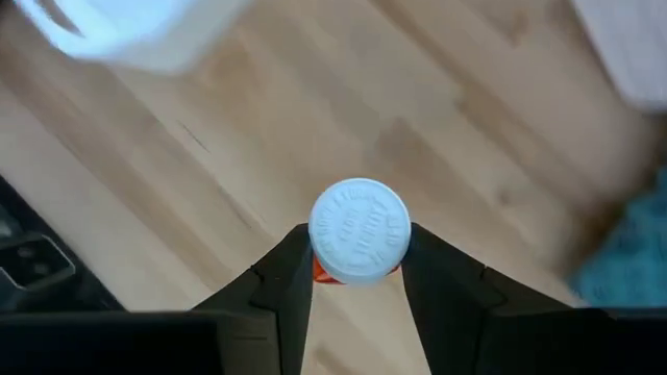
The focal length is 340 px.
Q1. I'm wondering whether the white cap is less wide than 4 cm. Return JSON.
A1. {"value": true}

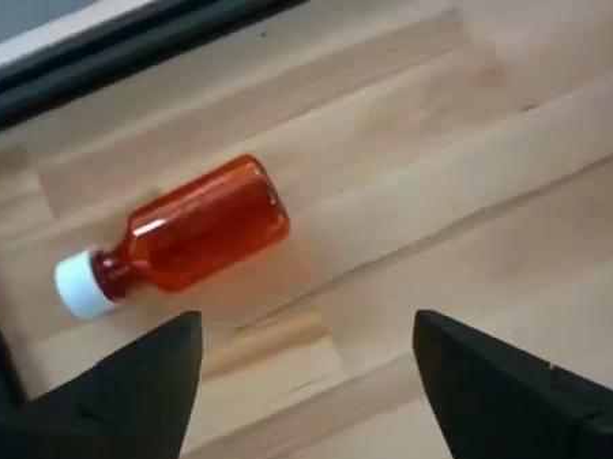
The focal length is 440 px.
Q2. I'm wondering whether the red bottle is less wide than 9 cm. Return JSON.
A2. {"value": true}

